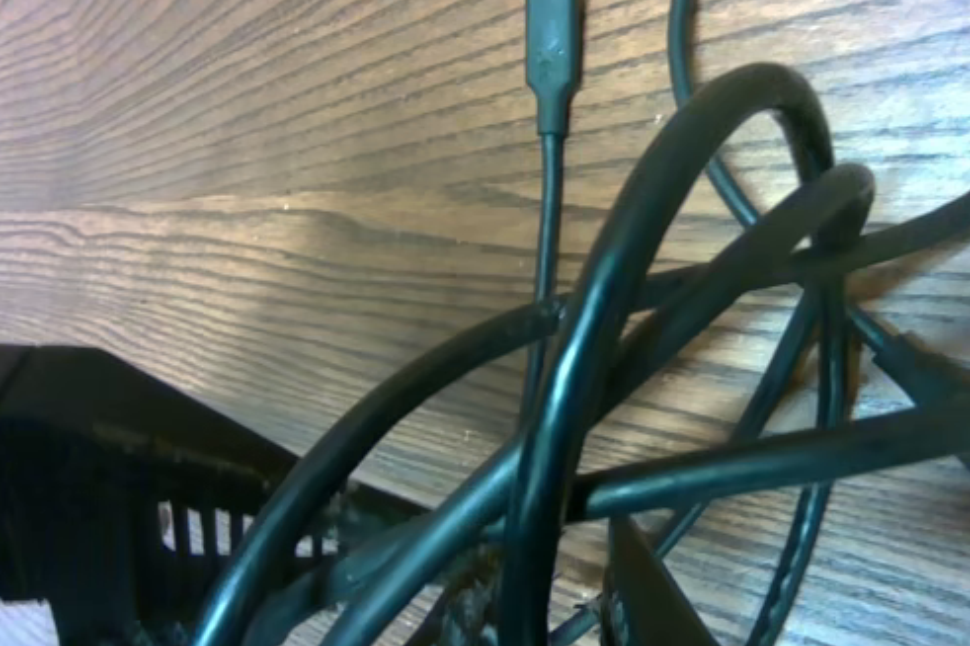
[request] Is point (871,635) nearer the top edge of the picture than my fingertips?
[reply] no
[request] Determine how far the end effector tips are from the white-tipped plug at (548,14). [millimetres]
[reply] 116
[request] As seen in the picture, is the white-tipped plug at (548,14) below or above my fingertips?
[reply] above
